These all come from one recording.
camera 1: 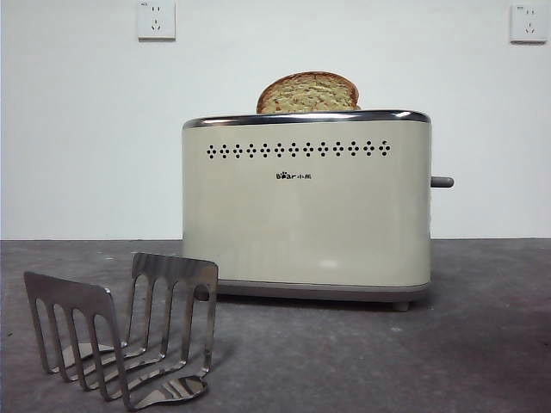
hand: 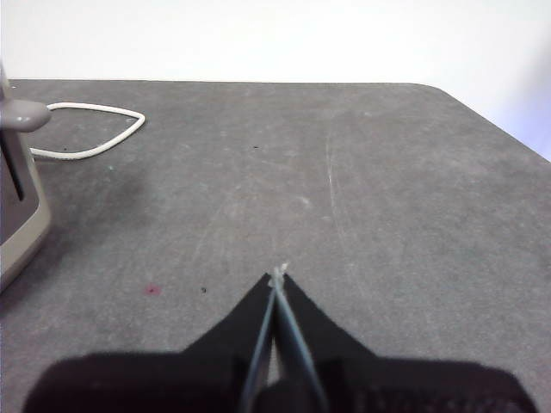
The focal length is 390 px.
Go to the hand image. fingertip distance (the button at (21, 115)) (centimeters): 20
